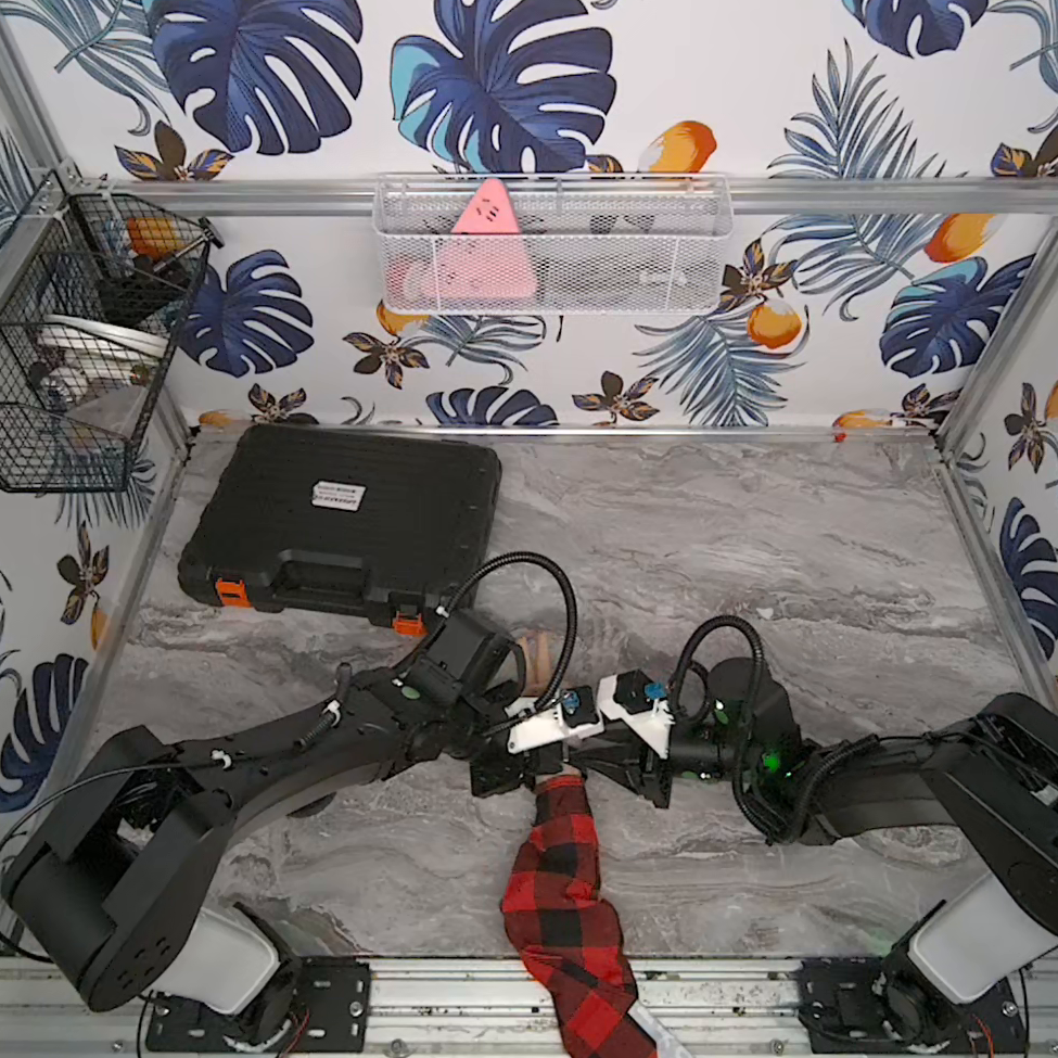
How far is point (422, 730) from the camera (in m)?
0.641
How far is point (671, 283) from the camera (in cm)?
91.4
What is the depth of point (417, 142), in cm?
91.8
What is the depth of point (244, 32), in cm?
82.7
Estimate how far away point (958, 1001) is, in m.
0.628
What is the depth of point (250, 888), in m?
0.834
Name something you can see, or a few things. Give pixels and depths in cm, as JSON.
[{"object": "black plastic tool case", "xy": [370, 520], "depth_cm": 106.7}, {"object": "pink triangle card", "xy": [485, 257], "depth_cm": 92.8}, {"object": "black wire basket", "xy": [53, 370], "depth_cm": 84.4}]
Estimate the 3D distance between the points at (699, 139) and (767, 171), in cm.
9.7
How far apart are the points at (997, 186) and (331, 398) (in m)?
0.930
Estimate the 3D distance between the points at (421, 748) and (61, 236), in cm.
71.2
